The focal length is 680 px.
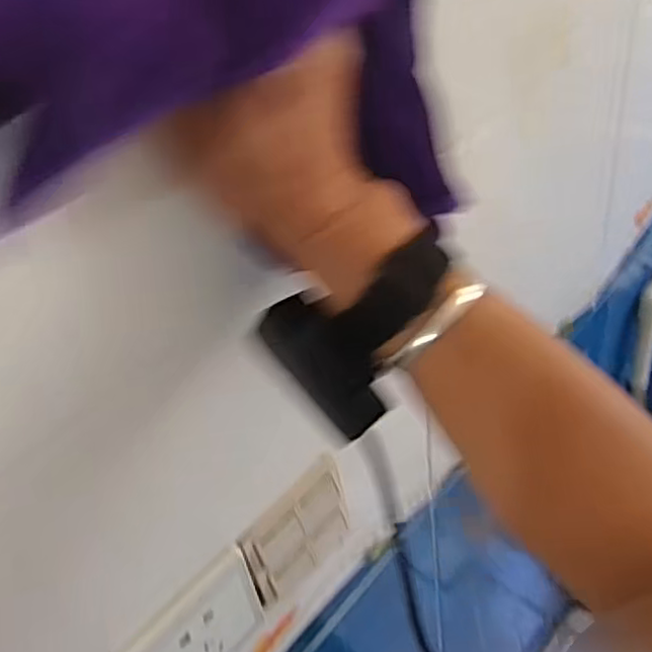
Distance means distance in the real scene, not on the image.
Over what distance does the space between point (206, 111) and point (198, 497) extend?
0.733ft

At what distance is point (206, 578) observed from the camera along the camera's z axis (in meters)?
0.394

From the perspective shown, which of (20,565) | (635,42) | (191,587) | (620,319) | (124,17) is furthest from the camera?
(620,319)

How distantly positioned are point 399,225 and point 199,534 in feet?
0.706

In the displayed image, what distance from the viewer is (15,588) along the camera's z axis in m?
0.319

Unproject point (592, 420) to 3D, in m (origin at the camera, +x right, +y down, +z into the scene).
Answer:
(0.111, 0.039, 0.278)

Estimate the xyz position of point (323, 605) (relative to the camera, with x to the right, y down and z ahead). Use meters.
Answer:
(-0.001, 0.210, 0.523)

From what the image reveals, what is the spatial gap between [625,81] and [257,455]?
19.31 inches

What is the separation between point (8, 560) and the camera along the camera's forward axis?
0.312m

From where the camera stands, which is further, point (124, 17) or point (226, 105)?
point (226, 105)

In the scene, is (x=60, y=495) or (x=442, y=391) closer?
(x=442, y=391)

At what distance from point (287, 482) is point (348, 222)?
207mm

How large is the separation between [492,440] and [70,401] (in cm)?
18.1

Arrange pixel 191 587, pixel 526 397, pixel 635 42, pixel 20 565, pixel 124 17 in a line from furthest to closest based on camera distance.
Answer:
pixel 635 42
pixel 191 587
pixel 20 565
pixel 526 397
pixel 124 17

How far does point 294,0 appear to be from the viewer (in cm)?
22.8

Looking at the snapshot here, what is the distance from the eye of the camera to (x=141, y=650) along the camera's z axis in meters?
0.371

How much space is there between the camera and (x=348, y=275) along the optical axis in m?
0.276

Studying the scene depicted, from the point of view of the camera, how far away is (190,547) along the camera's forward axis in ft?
1.263

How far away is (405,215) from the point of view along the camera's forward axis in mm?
290

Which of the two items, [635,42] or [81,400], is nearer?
[81,400]

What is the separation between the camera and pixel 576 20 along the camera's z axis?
51.3cm

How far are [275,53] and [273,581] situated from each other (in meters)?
0.335

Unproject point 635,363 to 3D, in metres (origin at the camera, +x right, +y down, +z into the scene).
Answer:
(0.464, 0.055, 0.999)
